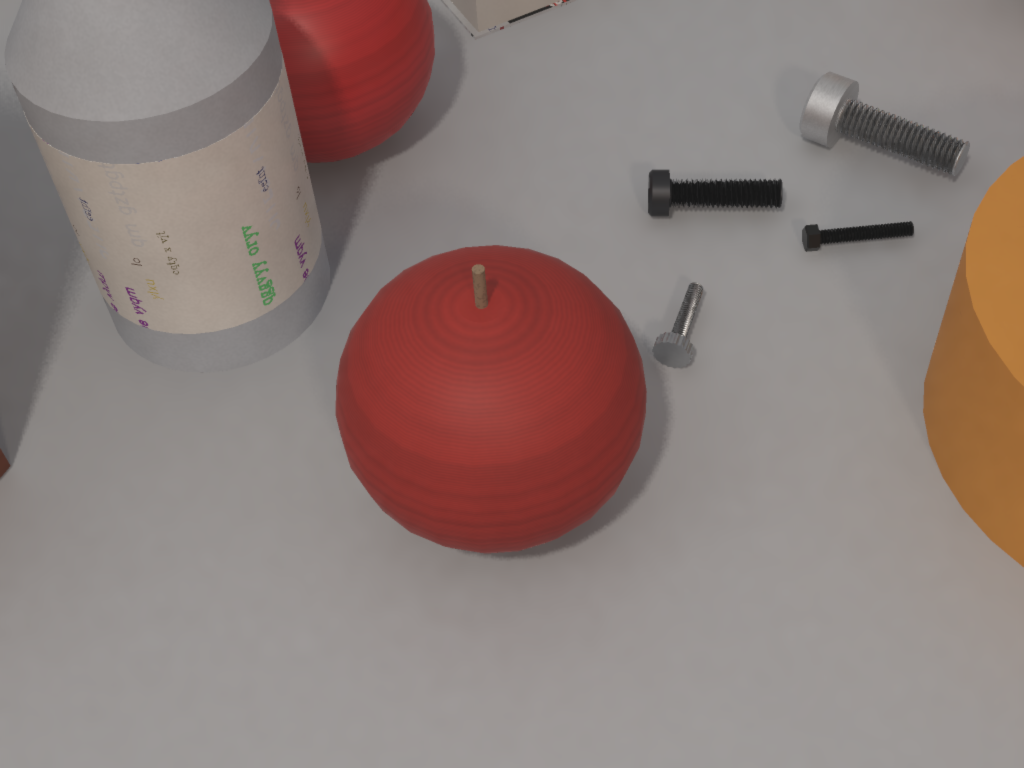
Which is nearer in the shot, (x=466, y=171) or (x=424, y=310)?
(x=424, y=310)

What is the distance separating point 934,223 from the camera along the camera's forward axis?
36.3cm

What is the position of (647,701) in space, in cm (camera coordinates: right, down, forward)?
(2.8, 6.6, 28.4)

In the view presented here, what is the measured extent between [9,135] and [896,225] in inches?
9.98

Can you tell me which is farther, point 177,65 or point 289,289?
point 289,289

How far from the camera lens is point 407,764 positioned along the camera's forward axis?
0.278 metres

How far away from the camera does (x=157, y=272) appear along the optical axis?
31.5 centimetres

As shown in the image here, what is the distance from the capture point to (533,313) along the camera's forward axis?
0.271 m

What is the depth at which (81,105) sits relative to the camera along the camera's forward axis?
279 millimetres

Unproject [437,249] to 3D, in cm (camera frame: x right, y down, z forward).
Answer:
(-2.0, -3.6, 36.6)

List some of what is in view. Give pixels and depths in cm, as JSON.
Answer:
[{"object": "bolt", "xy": [676, 340], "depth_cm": 33.0}]

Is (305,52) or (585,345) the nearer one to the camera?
(585,345)

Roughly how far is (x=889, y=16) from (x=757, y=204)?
9.7 centimetres

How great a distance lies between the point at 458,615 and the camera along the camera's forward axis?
0.298m

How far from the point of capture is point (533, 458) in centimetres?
26.6

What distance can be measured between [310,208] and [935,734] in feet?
0.609

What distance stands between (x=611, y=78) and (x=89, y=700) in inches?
8.98

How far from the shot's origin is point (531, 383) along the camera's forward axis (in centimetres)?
26.5
